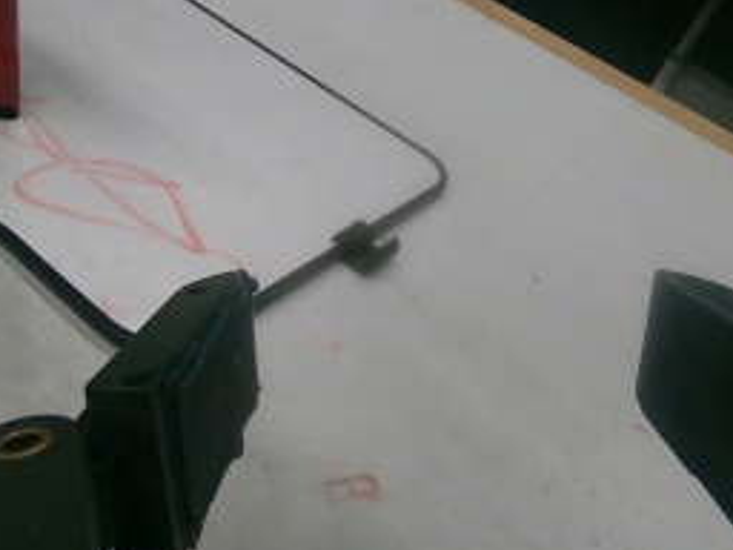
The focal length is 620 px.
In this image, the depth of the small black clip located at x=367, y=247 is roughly twenty-two centimetres.
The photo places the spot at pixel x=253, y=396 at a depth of ten centimetres.
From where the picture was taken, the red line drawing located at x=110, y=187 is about twenty-one centimetres away.
